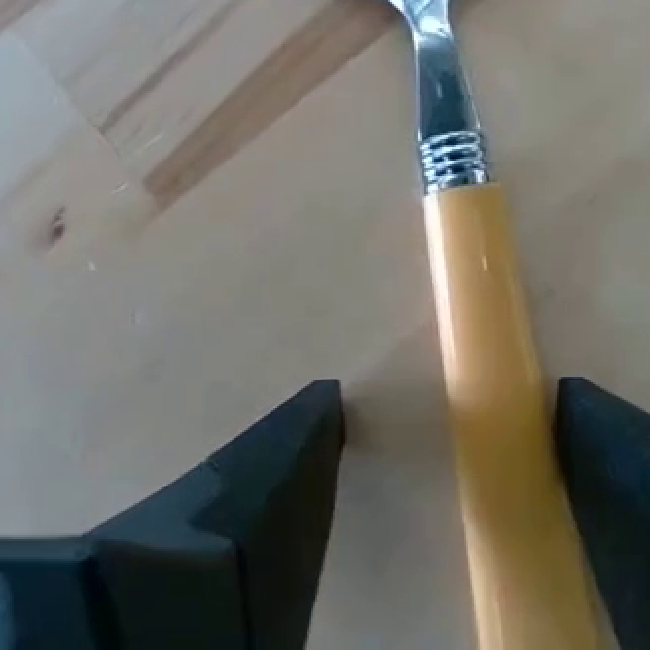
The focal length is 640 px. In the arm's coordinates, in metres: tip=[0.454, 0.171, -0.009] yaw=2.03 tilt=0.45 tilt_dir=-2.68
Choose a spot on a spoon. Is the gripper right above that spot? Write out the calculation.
Spoon: at (464, 234)
Spot straight below the gripper: (455, 411)
Offset right in the picture ~ 0.000 m
Offset up in the picture ~ 0.028 m
Picture right, in the arm's axes = (cos(yaw), sin(yaw)) = (cos(2.03), sin(2.03)) = (-0.443, 0.896)
Picture up, in the arm's axes = (-sin(yaw), cos(yaw)) = (-0.896, -0.443)
Move = offset right * picture right + offset up * picture up = 0.000 * (-0.443, 0.896) + 0.028 * (-0.896, -0.443) = (-0.025, -0.012) m
Goal = tip + move = (0.454, 0.171) + (-0.025, -0.012) = (0.429, 0.159) m
Distance to move = sqrt((-0.025)**2 + (-0.012)**2) = 0.028 m
Lined up (within 0.02 m)? 0.028 >= 0.02, so no
